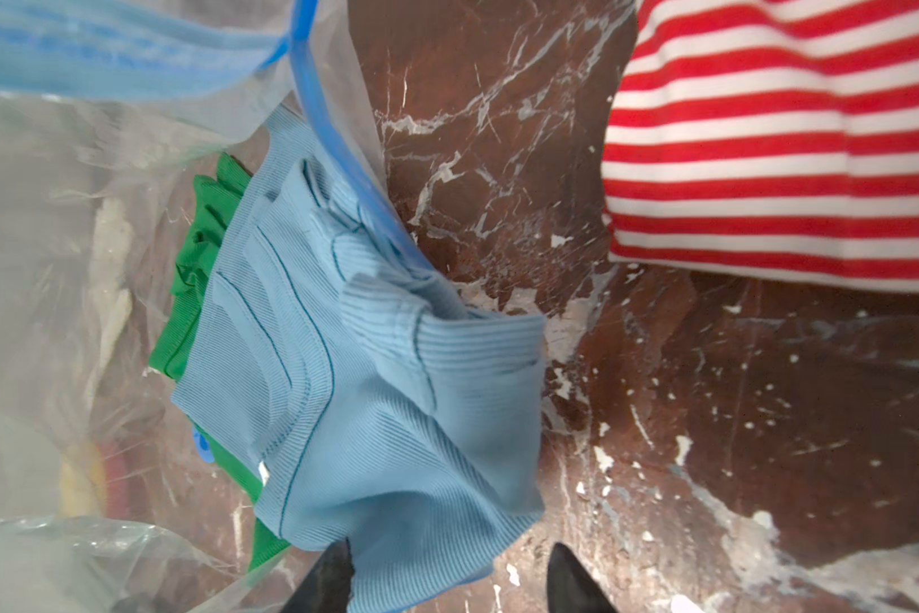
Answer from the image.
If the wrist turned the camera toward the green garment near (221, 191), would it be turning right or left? left
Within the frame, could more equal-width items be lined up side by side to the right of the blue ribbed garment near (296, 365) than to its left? yes
